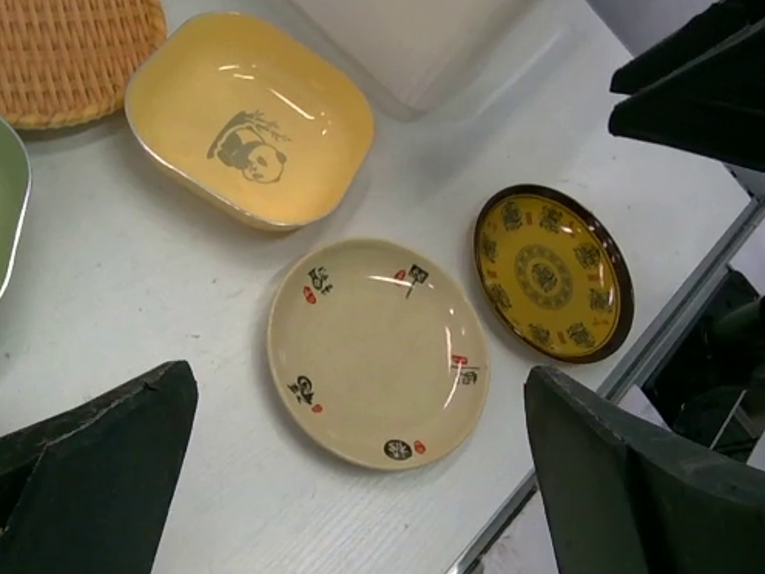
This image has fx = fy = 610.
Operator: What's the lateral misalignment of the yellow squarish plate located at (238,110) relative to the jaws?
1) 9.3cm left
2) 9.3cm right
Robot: 1
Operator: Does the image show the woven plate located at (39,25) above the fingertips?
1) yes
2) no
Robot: 1
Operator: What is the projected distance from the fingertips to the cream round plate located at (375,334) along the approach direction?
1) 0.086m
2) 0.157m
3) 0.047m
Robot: 2
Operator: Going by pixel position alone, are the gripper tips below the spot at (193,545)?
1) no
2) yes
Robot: 1
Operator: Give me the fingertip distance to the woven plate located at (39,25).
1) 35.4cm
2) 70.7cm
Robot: 1
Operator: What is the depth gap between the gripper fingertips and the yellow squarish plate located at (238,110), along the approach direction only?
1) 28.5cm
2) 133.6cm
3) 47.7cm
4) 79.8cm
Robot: 1
